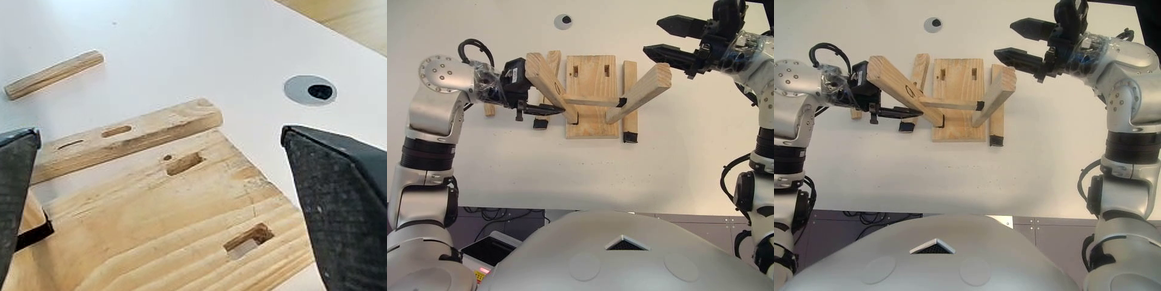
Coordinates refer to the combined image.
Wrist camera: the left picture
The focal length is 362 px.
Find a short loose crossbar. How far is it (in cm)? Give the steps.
Pixel: (53, 75)
Opposite edges: (6, 94), (101, 55)
Size in the image = √((101 - 6)² + (94 - 55)²) = 103 px
Real size ≈ 13.5 cm
Depth = focal length × real size / size in the image = 362 × 13.5 / 103 = 47.4 cm
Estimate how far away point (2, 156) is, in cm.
8.1
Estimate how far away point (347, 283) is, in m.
0.071
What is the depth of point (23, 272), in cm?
24.8
